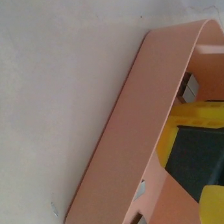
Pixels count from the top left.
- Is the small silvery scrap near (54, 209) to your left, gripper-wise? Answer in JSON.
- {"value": true}
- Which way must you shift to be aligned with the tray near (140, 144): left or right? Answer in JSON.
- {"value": "right"}
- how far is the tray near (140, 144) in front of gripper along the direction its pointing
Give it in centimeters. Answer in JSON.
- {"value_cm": 5.4}
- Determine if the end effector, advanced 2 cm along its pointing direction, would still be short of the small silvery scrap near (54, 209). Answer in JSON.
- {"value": true}
